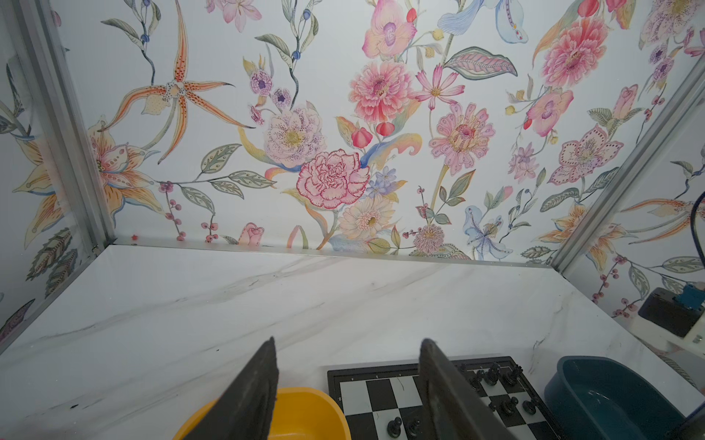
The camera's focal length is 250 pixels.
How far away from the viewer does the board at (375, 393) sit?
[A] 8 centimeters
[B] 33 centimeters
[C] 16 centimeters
[B] 33 centimeters
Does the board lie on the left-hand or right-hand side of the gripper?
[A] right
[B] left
[A] right
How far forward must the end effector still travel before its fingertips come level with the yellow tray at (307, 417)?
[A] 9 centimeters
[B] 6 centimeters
[A] 9 centimeters
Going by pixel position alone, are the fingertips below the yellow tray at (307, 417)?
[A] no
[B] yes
[A] no
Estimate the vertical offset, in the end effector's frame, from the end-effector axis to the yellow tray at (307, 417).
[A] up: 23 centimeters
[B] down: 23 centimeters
[B] down: 23 centimeters
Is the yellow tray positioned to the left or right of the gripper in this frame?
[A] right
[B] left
[B] left
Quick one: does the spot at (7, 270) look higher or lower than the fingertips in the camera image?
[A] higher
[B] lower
[A] higher
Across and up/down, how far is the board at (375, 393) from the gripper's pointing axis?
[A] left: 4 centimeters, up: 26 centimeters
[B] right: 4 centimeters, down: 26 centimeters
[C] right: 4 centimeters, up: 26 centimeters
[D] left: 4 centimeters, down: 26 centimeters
[B] right: 4 centimeters, down: 26 centimeters
